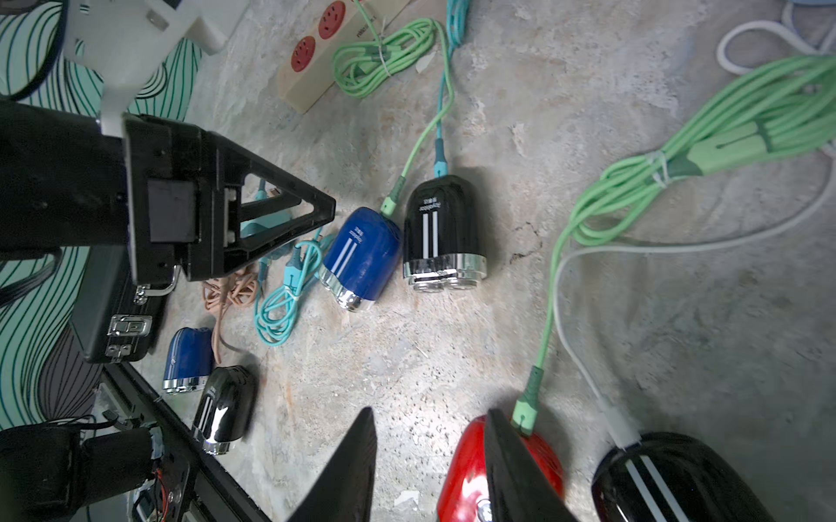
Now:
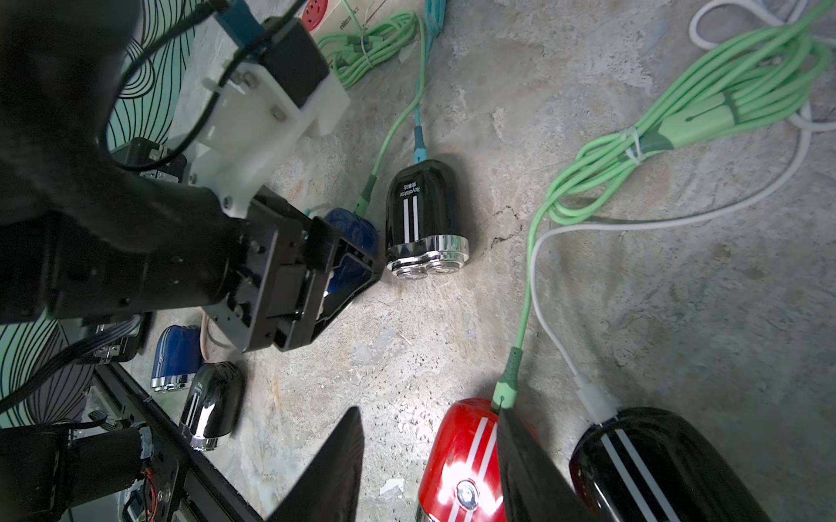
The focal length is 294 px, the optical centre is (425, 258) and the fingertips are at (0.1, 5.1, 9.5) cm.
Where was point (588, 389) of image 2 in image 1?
[611, 412]
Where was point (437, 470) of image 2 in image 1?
[456, 485]
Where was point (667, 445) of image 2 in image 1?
[693, 473]
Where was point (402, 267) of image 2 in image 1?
[418, 282]
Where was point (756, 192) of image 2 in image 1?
[784, 220]
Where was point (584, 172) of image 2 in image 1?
[610, 194]
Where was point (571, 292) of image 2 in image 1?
[593, 313]
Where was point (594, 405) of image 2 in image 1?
[617, 428]
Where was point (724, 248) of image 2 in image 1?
[751, 275]
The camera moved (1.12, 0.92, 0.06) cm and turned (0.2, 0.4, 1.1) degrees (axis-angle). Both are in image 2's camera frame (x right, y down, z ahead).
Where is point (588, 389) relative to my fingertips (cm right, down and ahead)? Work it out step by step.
Same point in image 1: (611, 412)
Lens distortion: small
Without the rotation = (611, 412) rotated by (-0.2, -0.4, -1.1) degrees = (611, 409)
Disparity in x = 611 − 588 = 23 px
Pixels from centre = 611 − 425 = 186 px
Depth = (focal length × move right − pixels from centre × move ahead) / disparity = (294 × 1.12 − 186 × 0.06) / 23 = (329.28 − 11.16) / 23 = 318.12 / 23 = 13.8 cm
Right of the camera ≈ 7.7 cm
Down from the camera ≈ 5.8 cm
Offset = (right, down, depth) − fingertips = (7.7, 5.8, 13.8) − (0.1, 5.1, 9.5) = (7.6, 0.7, 4.3) cm
Between the fingers? no
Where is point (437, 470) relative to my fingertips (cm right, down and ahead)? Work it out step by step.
Same point in image 1: (456, 485)
Lens distortion: small
Without the rotation = (456, 485) rotated by (-0.2, -0.4, -1.1) degrees = (458, 486)
Disparity in x = 458 − 437 = 21 px
Pixels from centre = 458 − 425 = 33 px
Depth = (focal length × move right − pixels from centre × move ahead) / disparity = (294 × 1.12 − 33 × 0.06) / 21 = (329.28 − 1.98) / 21 = 327.3 / 21 = 15.6 cm
Right of the camera ≈ 0.6 cm
Down from the camera ≈ 10.6 cm
Offset = (right, down, depth) − fingertips = (0.6, 10.6, 15.6) − (0.1, 5.1, 9.5) = (0.5, 5.5, 6.1) cm
Between the fingers? no
